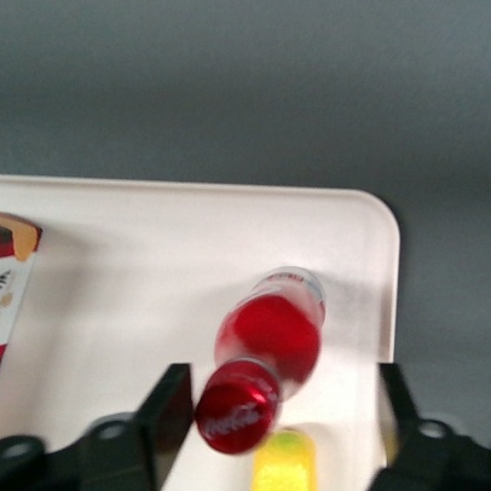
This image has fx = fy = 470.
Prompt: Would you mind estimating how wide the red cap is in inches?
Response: 1.0 inches

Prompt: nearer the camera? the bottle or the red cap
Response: The red cap

